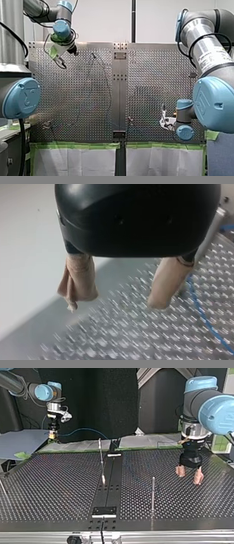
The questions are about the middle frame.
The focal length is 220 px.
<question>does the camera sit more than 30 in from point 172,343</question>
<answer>Nope</answer>
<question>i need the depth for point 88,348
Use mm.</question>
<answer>286 mm</answer>
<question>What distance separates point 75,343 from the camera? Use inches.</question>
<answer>11.3 in</answer>
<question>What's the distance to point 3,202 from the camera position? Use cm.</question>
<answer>41.6 cm</answer>
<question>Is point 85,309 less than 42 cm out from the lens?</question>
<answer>Yep</answer>
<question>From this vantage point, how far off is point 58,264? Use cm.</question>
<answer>35.5 cm</answer>
